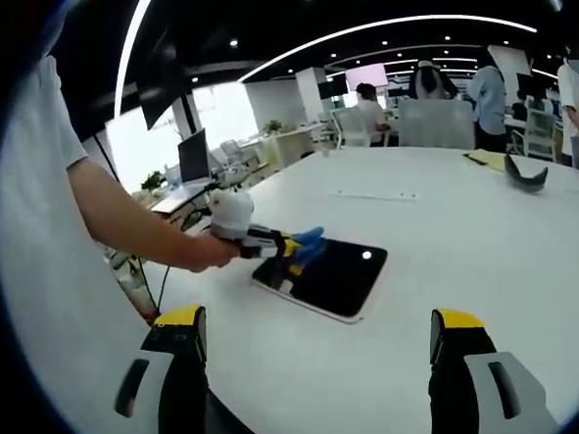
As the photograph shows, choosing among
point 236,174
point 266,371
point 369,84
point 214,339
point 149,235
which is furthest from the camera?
point 236,174

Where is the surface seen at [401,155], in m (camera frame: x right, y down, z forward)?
(0.508, -0.288, 0.820)

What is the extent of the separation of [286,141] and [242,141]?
1514 millimetres

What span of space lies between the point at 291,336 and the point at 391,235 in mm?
273

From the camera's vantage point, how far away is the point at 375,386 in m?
0.158

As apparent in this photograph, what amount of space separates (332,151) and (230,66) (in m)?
4.242

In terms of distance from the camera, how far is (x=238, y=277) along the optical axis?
414 millimetres

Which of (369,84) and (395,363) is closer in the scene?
(395,363)

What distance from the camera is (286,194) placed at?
2.473ft

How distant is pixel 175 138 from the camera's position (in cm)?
386.8

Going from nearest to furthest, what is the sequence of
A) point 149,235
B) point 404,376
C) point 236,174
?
point 404,376
point 149,235
point 236,174

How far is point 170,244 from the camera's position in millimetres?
266

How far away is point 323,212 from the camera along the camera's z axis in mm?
554

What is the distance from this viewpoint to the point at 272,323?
0.289 metres

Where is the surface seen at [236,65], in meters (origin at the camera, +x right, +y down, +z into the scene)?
(-1.318, -3.466, 3.689)

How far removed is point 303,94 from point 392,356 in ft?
21.965

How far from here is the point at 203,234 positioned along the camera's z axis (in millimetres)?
324

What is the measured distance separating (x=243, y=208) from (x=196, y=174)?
2.394ft

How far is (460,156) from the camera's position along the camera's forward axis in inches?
24.91

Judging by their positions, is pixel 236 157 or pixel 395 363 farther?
pixel 236 157

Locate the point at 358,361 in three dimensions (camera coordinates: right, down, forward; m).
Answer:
(0.078, 0.176, 0.196)

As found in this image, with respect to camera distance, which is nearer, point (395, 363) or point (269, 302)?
point (395, 363)

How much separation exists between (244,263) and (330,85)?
12.994ft
